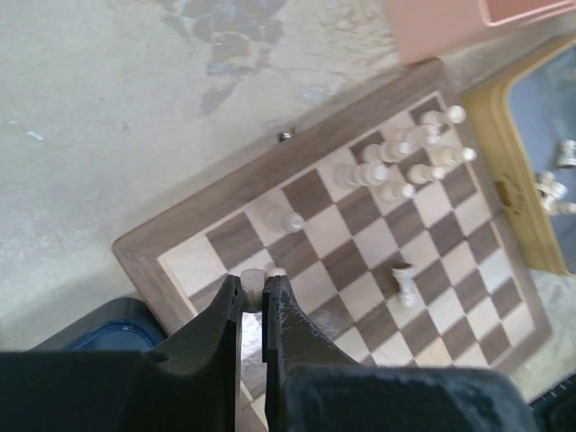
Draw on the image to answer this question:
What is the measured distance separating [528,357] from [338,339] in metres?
0.206

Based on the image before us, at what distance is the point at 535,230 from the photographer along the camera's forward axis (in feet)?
1.088

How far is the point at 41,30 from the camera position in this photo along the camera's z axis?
239 mm

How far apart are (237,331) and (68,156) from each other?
21.4 cm

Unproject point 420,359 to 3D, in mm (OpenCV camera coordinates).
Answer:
(110, 119, 319)

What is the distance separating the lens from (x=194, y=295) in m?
0.253

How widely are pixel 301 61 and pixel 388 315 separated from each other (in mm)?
209

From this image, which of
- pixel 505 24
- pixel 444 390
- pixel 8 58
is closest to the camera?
pixel 444 390

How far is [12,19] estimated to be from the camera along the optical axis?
9.18 inches

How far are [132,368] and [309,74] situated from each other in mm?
298

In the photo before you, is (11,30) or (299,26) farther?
(299,26)

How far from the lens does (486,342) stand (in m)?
0.343

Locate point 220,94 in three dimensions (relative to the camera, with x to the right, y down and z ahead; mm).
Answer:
(-49, -87, 278)

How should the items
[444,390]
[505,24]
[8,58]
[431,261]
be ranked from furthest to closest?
[431,261]
[505,24]
[8,58]
[444,390]

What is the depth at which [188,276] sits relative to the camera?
251 millimetres

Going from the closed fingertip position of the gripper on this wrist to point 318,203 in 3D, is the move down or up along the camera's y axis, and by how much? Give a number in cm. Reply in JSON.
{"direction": "up", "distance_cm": 3.5}

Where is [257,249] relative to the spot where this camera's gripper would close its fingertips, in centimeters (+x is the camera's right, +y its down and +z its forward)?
(-1.1, -0.3, 11.9)

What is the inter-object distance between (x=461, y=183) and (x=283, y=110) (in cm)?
16.1

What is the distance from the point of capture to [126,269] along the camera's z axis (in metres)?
0.238

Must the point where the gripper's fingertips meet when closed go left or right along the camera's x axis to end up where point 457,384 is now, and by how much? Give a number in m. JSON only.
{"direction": "right", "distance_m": 0.024}

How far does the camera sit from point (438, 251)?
0.319 meters

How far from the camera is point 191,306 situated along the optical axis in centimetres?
25.2

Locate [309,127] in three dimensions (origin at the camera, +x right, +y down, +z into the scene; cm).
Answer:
(1.6, -6.9, 30.3)

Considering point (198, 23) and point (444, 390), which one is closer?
point (444, 390)

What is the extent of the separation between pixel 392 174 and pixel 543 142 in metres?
0.198

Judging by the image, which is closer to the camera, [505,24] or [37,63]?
[37,63]

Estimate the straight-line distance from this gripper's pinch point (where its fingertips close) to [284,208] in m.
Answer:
0.129
